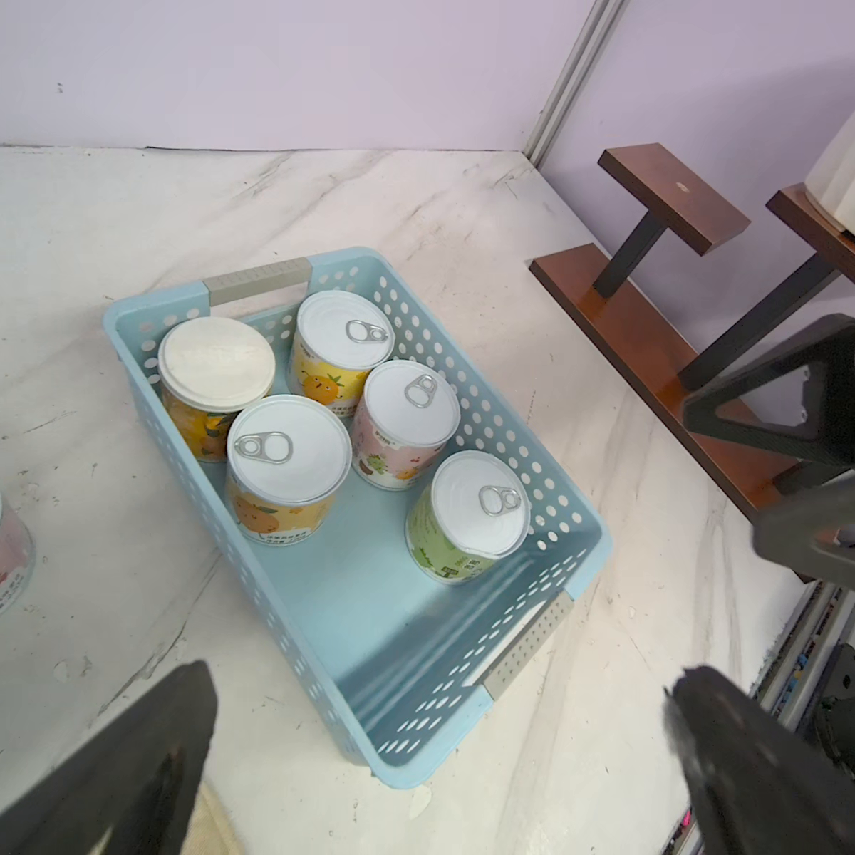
The physical width of the pink-labelled tin at [407, 417] comes out to 6.8 cm.
The camera is separated from the pink-labelled tin at [407, 417] by 35.0 cm.
A gripper closing on the green-labelled can at [469, 514] needs an opening of about 7.3 cm.
The distance from the camera to the green-labelled can at [469, 514] is 32.9 cm.
